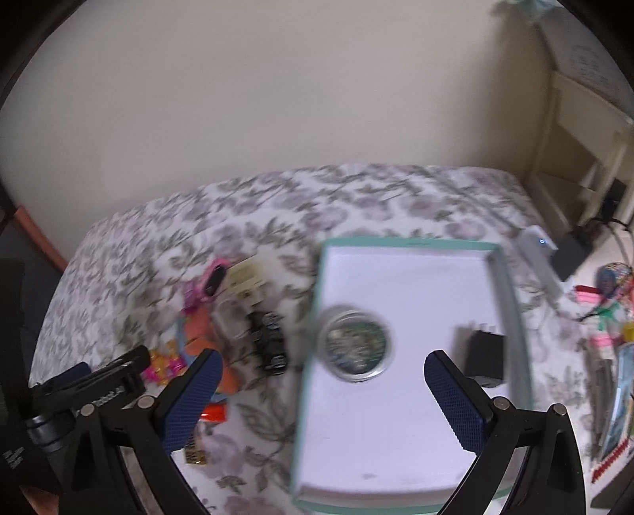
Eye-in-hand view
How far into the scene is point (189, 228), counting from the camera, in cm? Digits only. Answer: 40.8
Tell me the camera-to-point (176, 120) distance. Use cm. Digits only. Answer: 36.9
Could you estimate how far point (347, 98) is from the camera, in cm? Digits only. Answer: 34.4
